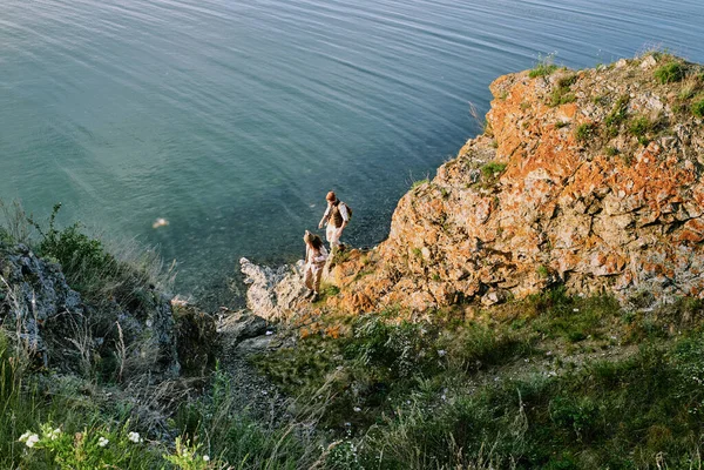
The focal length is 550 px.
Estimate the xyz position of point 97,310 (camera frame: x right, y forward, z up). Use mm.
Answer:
(-4280, 9336, -1275)

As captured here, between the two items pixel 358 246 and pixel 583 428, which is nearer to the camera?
pixel 583 428

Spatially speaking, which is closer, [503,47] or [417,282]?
[417,282]

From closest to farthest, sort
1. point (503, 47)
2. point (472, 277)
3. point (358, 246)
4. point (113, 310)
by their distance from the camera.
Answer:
point (113, 310)
point (472, 277)
point (358, 246)
point (503, 47)

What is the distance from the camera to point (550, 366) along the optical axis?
32.5 ft

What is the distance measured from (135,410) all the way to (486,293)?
26.6 ft

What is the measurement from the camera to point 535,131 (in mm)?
12188

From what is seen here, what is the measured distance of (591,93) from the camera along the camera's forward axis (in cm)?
1174

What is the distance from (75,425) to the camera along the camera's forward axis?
5.15 meters

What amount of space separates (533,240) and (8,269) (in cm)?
954

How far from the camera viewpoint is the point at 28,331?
7176 millimetres

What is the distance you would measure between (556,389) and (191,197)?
58.7 ft

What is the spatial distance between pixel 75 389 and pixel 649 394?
26.0 ft

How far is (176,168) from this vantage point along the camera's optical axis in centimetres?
2539

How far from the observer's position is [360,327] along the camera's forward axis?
13.1 metres

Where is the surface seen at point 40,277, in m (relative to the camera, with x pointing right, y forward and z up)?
(-4.69, 8.34, -0.64)

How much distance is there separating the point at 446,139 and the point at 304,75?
11451 millimetres

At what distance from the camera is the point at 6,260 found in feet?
26.2

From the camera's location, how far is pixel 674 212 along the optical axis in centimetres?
1034

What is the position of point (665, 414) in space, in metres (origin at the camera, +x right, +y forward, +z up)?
(4.52, 7.98, -2.58)

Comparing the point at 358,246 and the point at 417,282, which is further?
the point at 358,246

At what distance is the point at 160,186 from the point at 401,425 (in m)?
19.3

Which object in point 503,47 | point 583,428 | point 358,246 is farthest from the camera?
point 503,47
